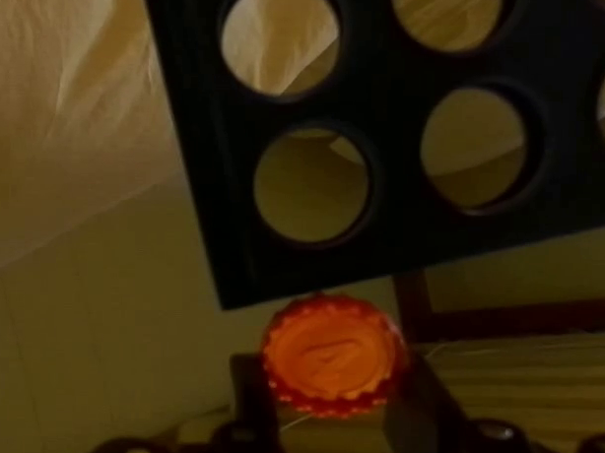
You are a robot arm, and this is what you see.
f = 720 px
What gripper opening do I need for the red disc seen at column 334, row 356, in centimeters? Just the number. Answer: 3
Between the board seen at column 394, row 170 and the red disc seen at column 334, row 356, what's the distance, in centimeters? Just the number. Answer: 4
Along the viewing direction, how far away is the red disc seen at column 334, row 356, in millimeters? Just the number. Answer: 156
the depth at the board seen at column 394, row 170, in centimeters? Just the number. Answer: 15
